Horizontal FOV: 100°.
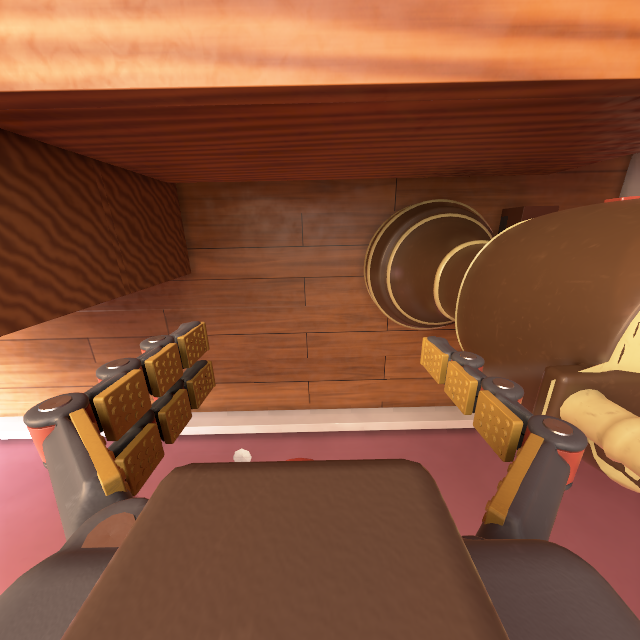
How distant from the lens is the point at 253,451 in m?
1.29

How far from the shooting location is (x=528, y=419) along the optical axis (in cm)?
9.5

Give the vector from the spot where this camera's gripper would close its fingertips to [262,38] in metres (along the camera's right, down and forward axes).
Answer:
(-0.068, -0.364, 0.155)

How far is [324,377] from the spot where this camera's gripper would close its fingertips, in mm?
1282

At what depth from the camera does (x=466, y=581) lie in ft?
0.07

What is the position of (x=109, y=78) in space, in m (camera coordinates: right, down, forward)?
(-0.266, -0.305, 0.333)

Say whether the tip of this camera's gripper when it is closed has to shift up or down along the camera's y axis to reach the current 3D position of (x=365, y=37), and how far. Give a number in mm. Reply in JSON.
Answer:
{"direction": "up", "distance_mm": 366}

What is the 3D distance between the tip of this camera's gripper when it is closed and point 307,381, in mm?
1295

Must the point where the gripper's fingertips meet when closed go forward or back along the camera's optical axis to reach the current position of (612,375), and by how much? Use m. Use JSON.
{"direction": "forward", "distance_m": 0.116}

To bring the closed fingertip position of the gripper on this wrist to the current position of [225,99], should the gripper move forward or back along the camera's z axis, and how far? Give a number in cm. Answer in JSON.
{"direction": "forward", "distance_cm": 20.0}

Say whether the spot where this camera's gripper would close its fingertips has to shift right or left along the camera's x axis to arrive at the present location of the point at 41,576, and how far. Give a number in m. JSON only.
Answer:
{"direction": "left", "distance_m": 0.038}

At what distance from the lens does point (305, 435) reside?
138.6cm

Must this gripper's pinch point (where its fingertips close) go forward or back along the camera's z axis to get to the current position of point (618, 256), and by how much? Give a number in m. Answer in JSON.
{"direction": "forward", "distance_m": 0.130}

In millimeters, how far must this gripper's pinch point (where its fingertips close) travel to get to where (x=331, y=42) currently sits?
394

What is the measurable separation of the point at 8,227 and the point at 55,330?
1.11 m

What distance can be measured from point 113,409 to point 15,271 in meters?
0.69

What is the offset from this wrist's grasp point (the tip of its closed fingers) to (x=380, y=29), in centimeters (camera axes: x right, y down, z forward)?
(7.6, -37.3, 15.3)

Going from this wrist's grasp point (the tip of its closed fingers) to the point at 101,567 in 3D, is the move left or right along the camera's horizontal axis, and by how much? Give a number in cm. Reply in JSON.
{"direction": "left", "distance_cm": 3.0}

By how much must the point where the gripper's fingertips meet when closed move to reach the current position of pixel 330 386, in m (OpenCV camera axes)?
(0.059, 0.341, 1.267)

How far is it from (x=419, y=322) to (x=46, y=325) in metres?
1.78
